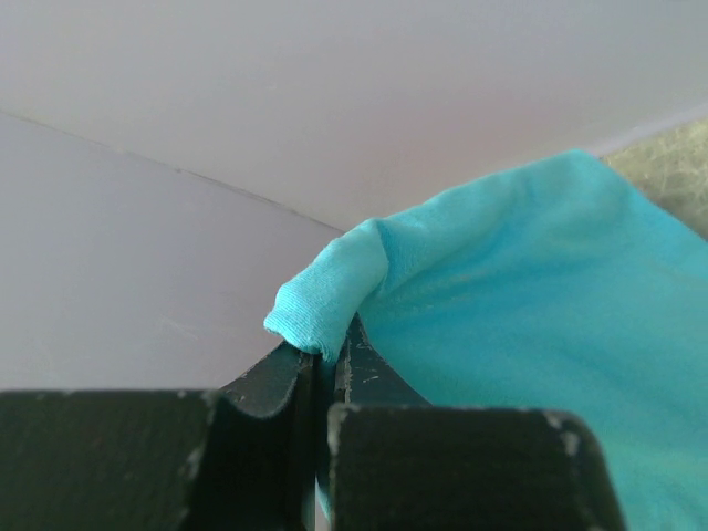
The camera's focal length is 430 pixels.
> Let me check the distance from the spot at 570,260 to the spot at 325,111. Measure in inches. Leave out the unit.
8.4
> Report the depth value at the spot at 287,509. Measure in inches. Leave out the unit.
2.6
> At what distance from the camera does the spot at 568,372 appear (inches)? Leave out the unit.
7.3
